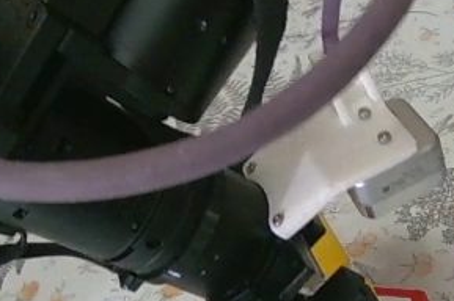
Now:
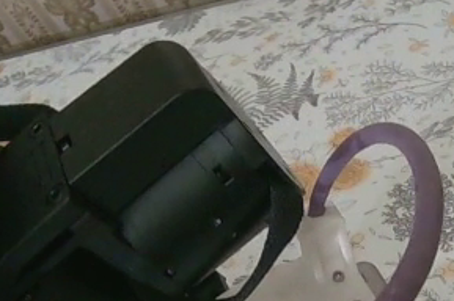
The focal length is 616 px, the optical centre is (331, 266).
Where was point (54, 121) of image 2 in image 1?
moved
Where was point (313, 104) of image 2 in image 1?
hidden
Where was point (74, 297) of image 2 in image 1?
moved
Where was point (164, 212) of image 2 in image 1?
moved
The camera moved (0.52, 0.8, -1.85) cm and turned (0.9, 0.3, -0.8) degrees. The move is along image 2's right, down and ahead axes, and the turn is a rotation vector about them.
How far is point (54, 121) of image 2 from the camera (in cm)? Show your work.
Match in image 1: it moved, so can't triangulate
Estimated depth ≈ 19.4 cm
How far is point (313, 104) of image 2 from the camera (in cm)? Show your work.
Match in image 1: hidden, so can't triangulate
Estimated depth ≈ 51.6 cm
